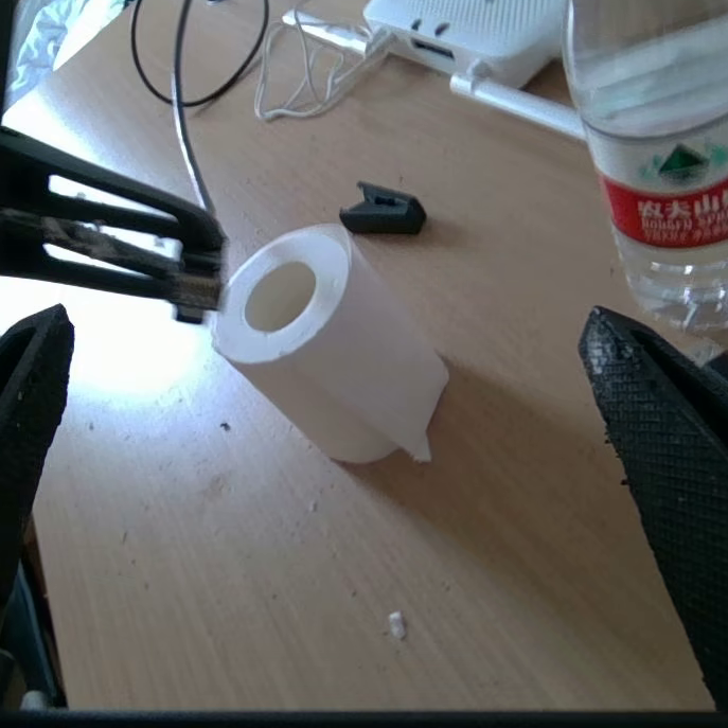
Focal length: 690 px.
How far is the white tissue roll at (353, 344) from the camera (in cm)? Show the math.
Physical span ~ 7.5 cm
Opposite edges: (283, 414), (398, 300)
Span in the image = sqrt((398 - 283)**2 + (414 - 300)**2) = 162 px
Distance from the camera = focal length * physical span / span in the image = 690 * 7.5 / 162 = 31.9 cm
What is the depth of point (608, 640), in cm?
23.9
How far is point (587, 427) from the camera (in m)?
0.287
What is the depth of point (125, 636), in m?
0.360
